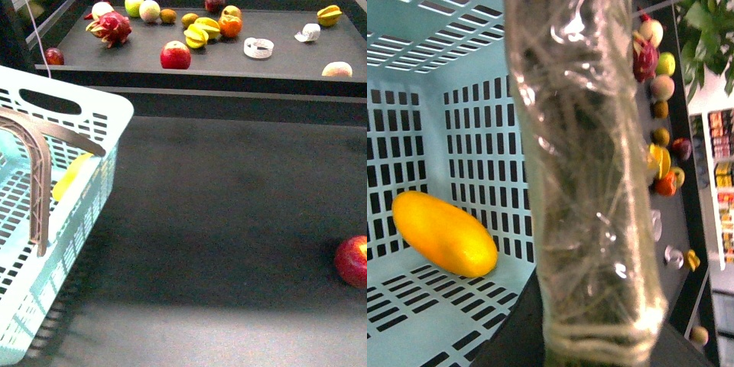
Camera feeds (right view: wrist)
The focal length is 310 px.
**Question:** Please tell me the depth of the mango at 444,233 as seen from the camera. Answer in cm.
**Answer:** 30.0 centimetres

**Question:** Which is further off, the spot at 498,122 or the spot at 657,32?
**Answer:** the spot at 657,32

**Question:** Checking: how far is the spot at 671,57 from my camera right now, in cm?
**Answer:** 103.7 centimetres

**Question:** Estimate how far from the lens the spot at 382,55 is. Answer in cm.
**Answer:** 26.0 centimetres

